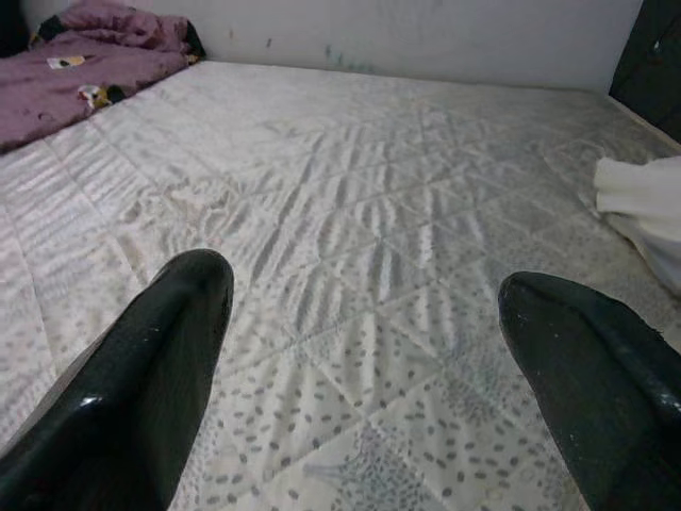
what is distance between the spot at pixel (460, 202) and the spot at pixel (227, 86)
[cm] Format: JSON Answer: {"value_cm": 78.4}
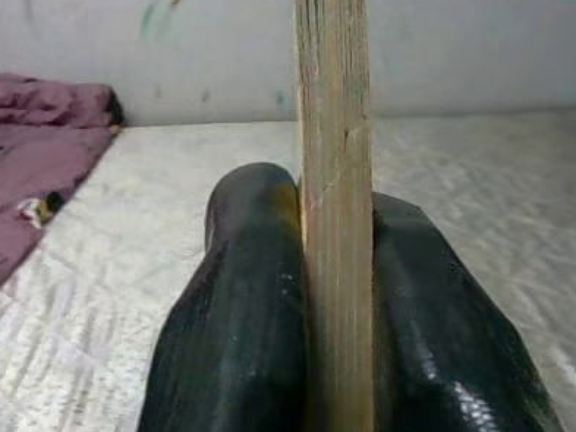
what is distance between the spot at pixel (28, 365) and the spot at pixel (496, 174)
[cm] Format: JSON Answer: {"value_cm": 89.0}
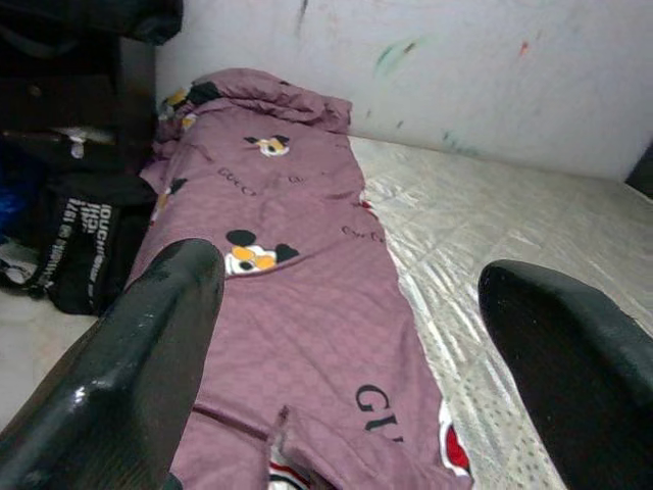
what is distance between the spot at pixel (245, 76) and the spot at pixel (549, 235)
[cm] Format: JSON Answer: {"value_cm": 99.5}
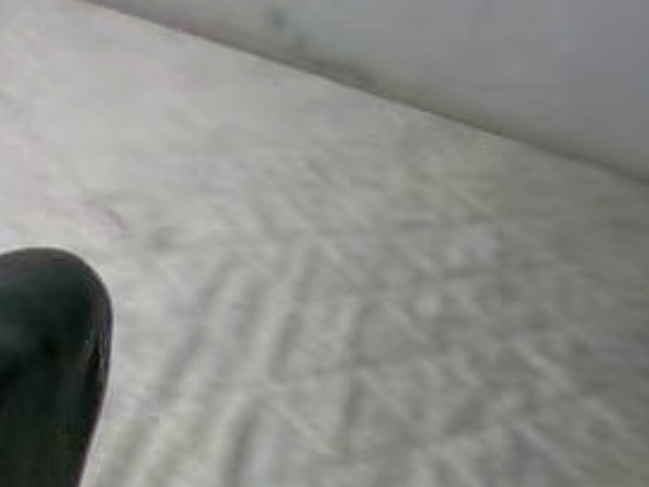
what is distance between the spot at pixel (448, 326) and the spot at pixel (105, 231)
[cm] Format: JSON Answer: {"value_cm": 33.3}
